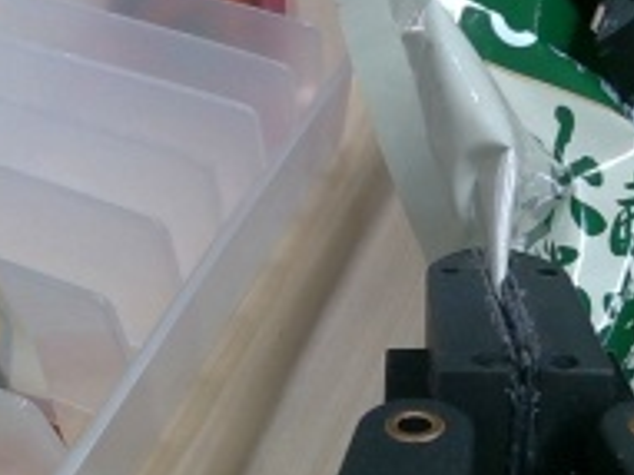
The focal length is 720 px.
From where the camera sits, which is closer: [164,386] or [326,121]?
[164,386]

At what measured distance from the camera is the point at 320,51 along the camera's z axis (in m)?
0.262

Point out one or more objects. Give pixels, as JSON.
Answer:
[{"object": "pouch", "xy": [622, 200]}]

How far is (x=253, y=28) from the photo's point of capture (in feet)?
0.878

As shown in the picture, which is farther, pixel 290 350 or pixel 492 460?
pixel 290 350

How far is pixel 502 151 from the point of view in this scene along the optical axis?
10.3 centimetres

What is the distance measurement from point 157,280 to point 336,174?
0.107 m

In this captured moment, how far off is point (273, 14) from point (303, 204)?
69 mm

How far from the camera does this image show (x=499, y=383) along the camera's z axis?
0.074 metres

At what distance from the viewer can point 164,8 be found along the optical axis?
280mm

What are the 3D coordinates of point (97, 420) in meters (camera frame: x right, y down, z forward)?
(-0.047, 0.040, 0.165)

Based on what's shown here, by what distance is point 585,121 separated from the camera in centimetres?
14.3

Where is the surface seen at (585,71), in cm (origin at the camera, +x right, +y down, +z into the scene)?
(5.8, -3.6, 15.0)

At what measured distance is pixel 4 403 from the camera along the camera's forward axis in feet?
0.510

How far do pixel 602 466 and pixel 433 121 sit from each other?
6.2cm

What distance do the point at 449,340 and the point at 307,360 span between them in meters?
0.158

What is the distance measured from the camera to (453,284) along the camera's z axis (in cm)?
9.3

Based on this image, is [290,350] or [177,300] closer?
[177,300]
